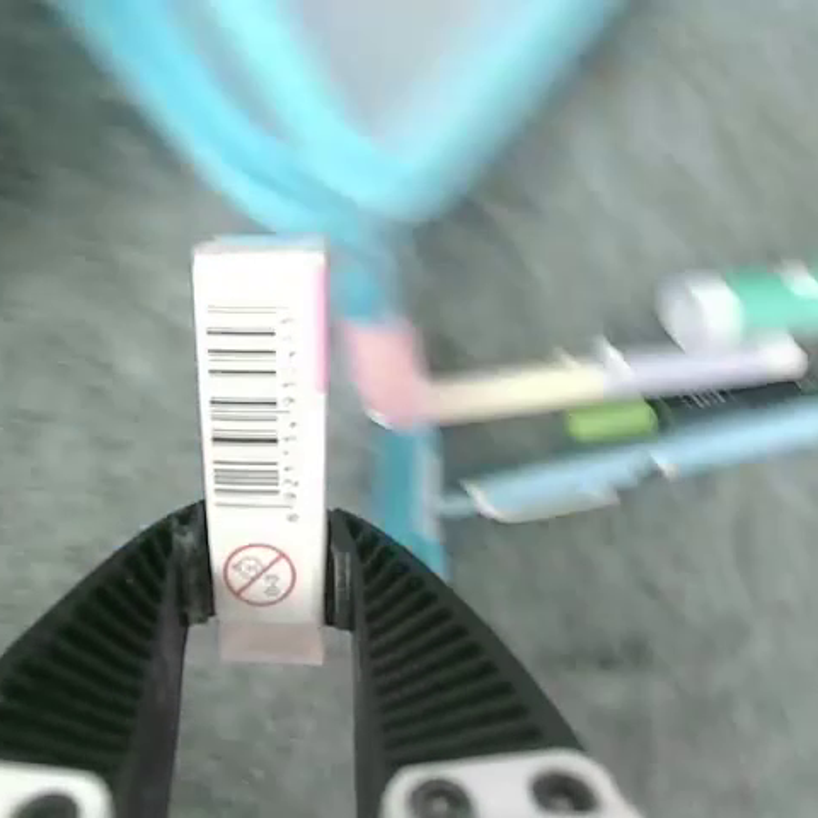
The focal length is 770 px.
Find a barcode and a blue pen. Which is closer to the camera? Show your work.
Barcode: at (241, 333), depth ≈ 10.8 cm
Blue pen: at (547, 489), depth ≈ 24.4 cm
Depths: 10.8 < 24.4
Closer to the camera: barcode
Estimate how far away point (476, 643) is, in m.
0.10
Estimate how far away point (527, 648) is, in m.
0.25
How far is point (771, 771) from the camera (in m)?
0.27
